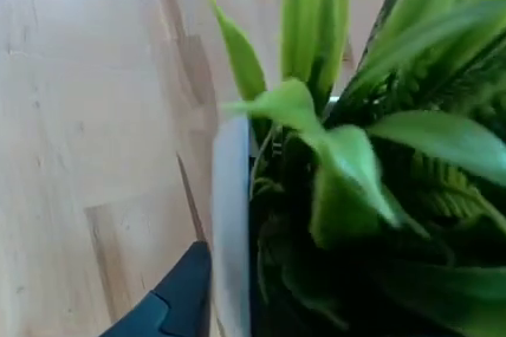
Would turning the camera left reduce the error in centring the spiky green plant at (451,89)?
No
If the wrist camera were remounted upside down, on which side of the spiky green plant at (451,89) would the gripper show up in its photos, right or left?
Right
